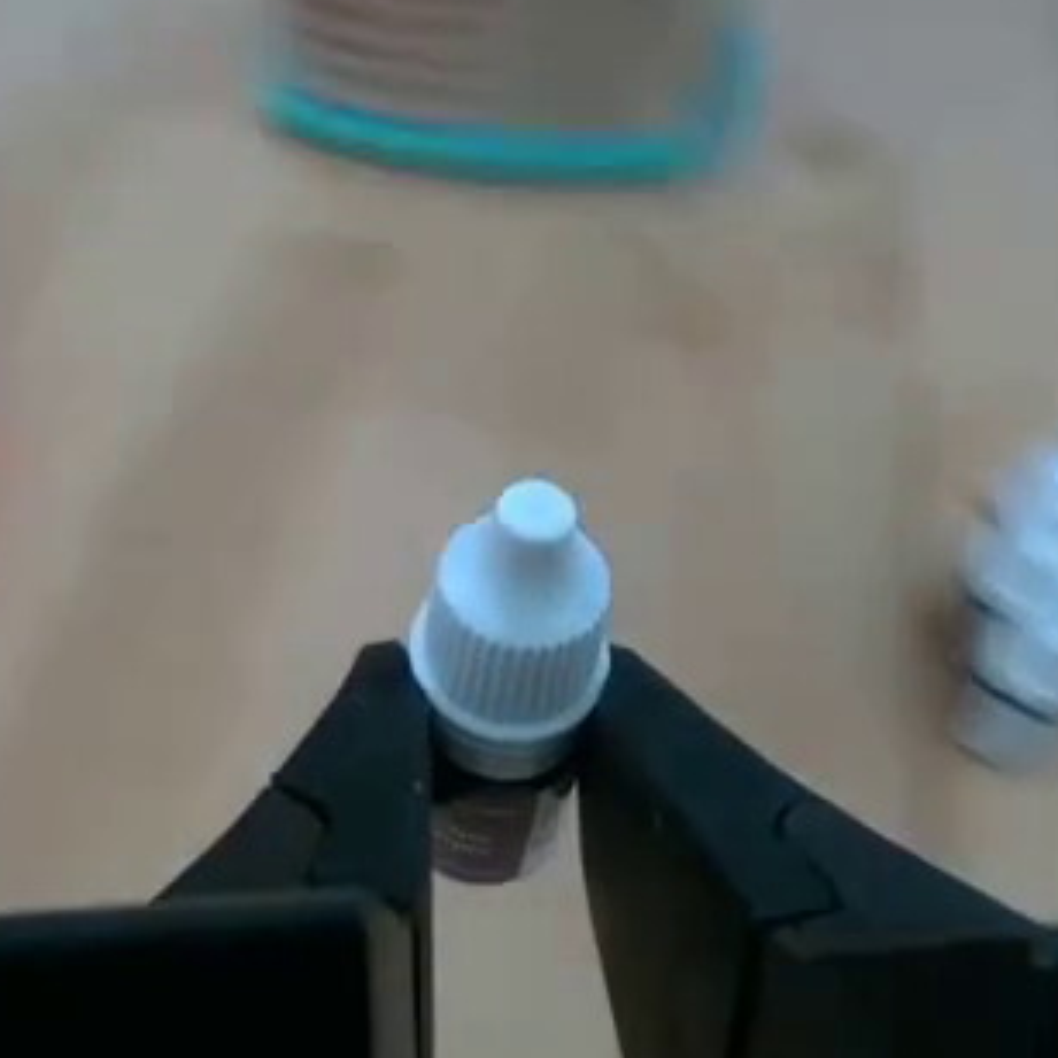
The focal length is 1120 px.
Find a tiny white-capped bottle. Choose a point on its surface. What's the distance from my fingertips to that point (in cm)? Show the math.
Where the fingertips would meet: pixel (505, 688), depth: about 11.0 cm
Tiny white-capped bottle: pixel (515, 601), depth: about 8.4 cm
Ahead = object depth - fingertip depth = 8.4 - 11.0 = -2.6 cm
Right of the fingertips: about -0.2 cm
Down from the fingertips: about -1.1 cm
Straight-line distance = sqrt(ahead^2 + right^2 + down^2) = sqrt((-2.6)^2 + (-0.2)^2 + (-1.1)^2) = 2.8 cm
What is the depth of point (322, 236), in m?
0.324
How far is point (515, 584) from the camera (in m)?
0.084
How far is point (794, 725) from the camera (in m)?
0.229
